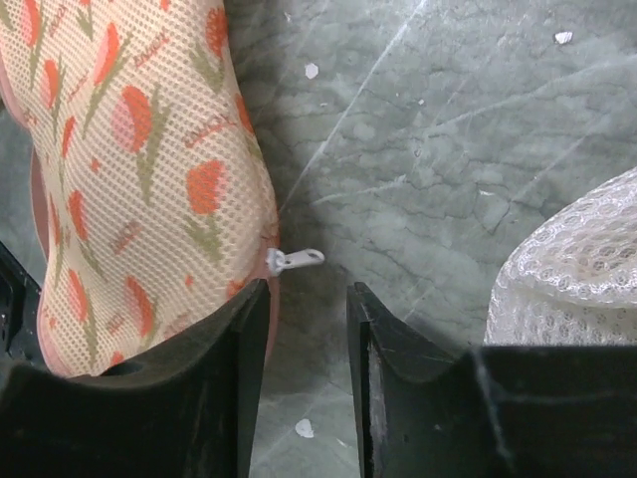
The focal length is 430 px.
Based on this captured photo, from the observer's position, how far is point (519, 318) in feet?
0.385

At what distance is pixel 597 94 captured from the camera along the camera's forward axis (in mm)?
124

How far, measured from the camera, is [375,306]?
113 mm

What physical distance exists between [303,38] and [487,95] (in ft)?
0.289

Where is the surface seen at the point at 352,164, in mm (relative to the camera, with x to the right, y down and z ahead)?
(14, -30, 176)

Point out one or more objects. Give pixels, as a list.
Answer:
- white mesh pouch [621,249]

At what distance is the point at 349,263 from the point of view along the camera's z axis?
17.8 centimetres

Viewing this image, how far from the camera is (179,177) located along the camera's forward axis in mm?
166

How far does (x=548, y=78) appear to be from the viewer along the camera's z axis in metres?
0.132

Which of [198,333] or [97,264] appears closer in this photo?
[198,333]

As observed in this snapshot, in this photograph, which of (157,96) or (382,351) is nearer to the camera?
(382,351)

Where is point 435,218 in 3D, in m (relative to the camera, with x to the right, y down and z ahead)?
(0.042, -0.007, 0.155)

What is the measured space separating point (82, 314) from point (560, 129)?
0.770 feet

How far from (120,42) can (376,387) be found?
189 millimetres

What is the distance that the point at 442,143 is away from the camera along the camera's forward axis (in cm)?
15.3

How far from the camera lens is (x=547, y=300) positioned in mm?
112

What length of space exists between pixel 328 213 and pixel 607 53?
0.109m

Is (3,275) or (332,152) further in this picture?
(3,275)
